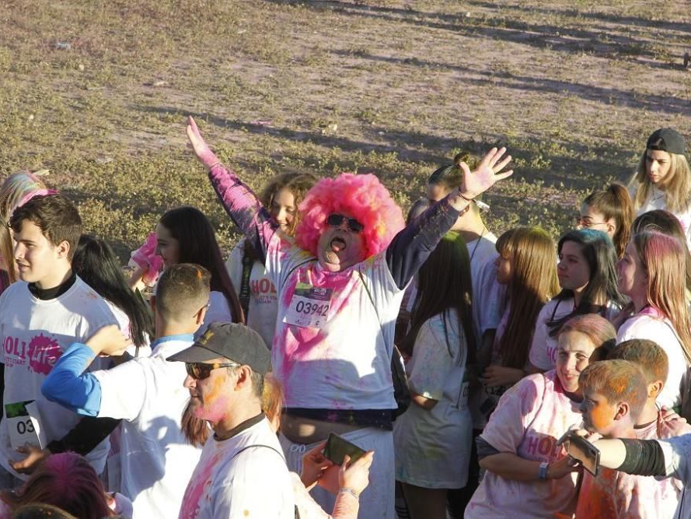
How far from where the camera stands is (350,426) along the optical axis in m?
8.72

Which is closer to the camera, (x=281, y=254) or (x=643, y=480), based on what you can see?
(x=643, y=480)

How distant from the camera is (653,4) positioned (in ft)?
166

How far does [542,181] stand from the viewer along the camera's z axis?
2594 cm

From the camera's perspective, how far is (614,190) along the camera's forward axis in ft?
40.6

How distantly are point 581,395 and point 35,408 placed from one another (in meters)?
2.16

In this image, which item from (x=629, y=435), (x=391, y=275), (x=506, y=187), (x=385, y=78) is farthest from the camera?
(x=385, y=78)

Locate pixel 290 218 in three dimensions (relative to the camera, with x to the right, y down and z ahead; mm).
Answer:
(-302, -225, 11397)

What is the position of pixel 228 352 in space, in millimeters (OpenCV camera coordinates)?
(-346, 272, 6134)

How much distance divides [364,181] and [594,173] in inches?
700

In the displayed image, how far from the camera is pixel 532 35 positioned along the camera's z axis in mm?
43905

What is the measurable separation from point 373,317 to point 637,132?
2307 centimetres

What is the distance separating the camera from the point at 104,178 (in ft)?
83.4

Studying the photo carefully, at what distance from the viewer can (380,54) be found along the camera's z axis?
1592 inches

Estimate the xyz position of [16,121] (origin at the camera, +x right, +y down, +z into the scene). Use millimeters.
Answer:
(-4639, -1941, 29373)

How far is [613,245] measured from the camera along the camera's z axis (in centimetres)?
1099

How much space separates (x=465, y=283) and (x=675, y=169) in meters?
3.42

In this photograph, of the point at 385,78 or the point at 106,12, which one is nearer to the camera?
the point at 385,78

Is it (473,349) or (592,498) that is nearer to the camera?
(592,498)

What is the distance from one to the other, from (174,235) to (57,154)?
1682 centimetres

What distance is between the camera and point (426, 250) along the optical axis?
8518 millimetres

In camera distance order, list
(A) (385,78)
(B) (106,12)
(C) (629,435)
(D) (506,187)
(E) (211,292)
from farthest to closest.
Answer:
(B) (106,12), (A) (385,78), (D) (506,187), (E) (211,292), (C) (629,435)

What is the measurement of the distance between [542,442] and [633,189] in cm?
559
